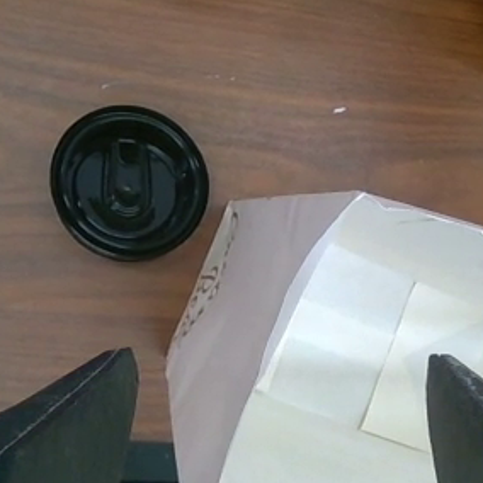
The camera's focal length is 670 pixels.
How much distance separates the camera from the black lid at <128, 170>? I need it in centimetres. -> Approx. 39.3 cm.
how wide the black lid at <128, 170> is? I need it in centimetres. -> Approx. 8.8 cm.
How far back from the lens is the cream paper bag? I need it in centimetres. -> Approx. 44.7 cm.
